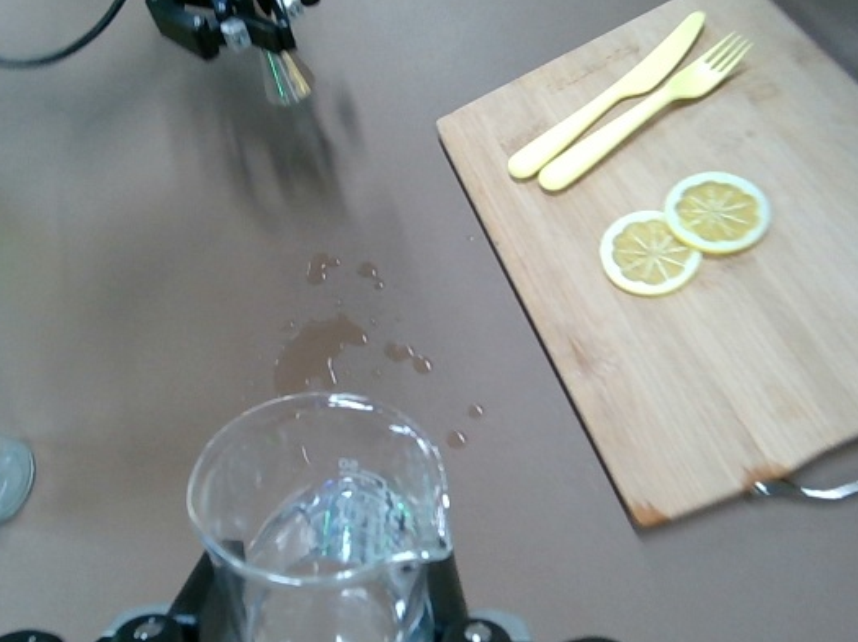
Query: is the lemon slice @ column 644, row 260 narrow enough for a gripper opening of 93 millimeters? (Y/N)
Result: Y.
Query: Picture-wise, does getting the wooden cutting board @ column 706, row 387 to the lemon slice @ column 644, row 260 require moving it down or up?
Result: up
Query: Holding the camera still, in which sideways direction must the lemon slice @ column 644, row 260 be moved to be centred in the image?
Result: left
